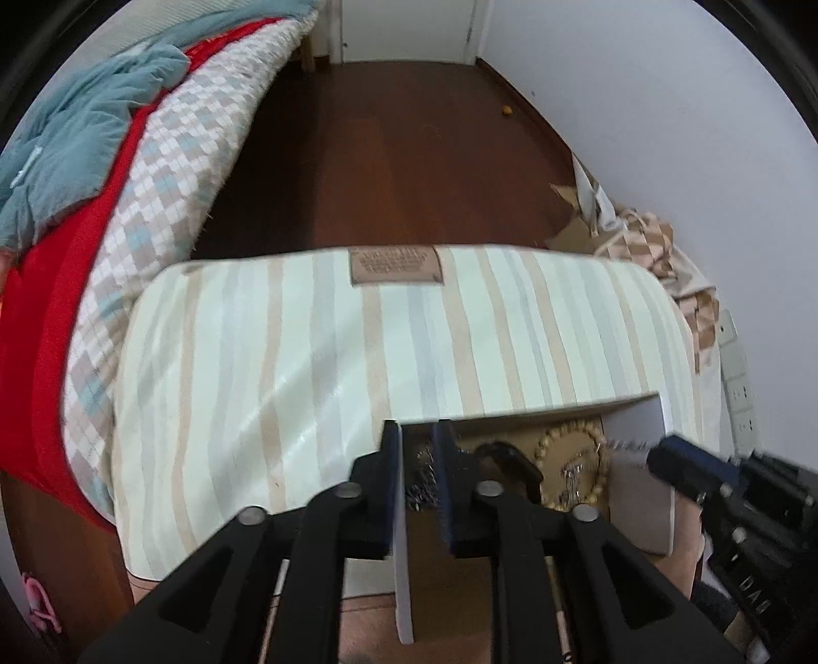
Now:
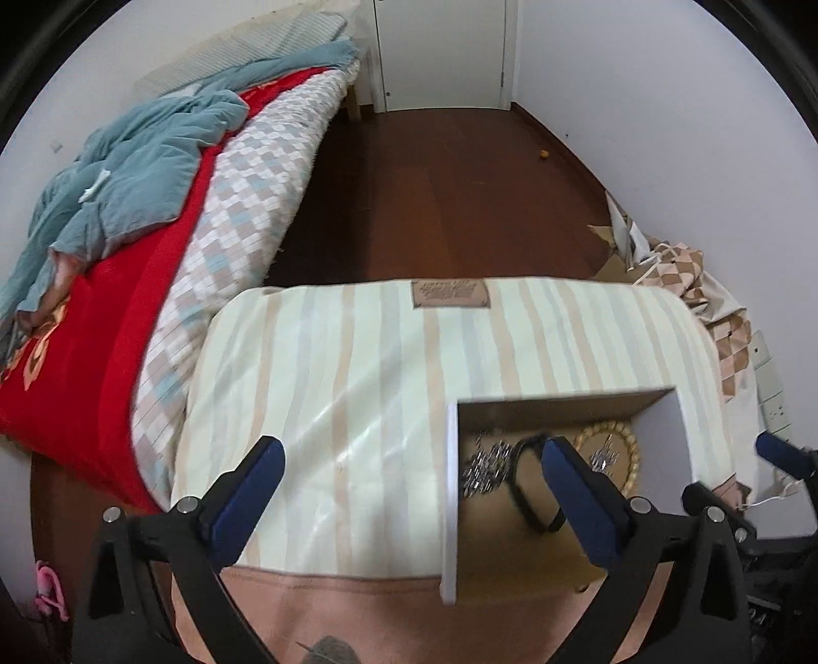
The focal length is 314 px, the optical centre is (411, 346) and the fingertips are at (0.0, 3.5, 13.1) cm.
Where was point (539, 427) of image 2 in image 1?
[497, 430]
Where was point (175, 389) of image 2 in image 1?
[100, 395]
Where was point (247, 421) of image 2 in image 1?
[174, 425]
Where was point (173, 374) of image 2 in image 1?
[96, 377]
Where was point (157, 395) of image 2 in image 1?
[83, 403]
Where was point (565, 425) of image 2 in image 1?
[528, 425]
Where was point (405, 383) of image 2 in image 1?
[342, 378]
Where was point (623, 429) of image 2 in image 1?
[594, 428]
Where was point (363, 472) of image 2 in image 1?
[301, 484]
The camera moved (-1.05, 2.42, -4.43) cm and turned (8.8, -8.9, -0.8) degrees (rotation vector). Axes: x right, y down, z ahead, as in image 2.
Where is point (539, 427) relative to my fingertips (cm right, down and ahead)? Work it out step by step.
Same point in image 1: (497, 430)
Lens distortion: small
With the camera's turn undone = (497, 430) rotated by (-8.8, 8.9, 0.8) degrees = (557, 493)
Parallax in y = 493 - 427 = 66 px
Pixels from centre = 493 - 346 = 147 px
Depth = (focal length * move down - pixels from centre * move ahead) / parallax = (314 * 2.42 - 147 * (-4.43)) / 66 = (759.88 - (-651.21)) / 66 = 1411.09 / 66 = 21.4 cm
Right of the camera ≈ 9.5 cm
Down from the camera ≈ 6.0 cm
Offset = (right, down, depth) - fingertips = (9.5, 6.0, 21.4) - (0.0, 3.5, 13.1) = (9.5, 2.5, 8.3) cm
Between the fingers? no
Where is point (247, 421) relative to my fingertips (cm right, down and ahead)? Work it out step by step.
Same point in image 1: (174, 425)
Lens distortion: too large to triangulate
Estimated depth ≈ 24.2 cm
Right of the camera ≈ -14.3 cm
Down from the camera ≈ 6.5 cm
Offset = (right, down, depth) - fingertips = (-14.3, 6.5, 24.2) - (0.0, 3.5, 13.1) = (-14.3, 3.0, 11.1) cm
Between the fingers? no
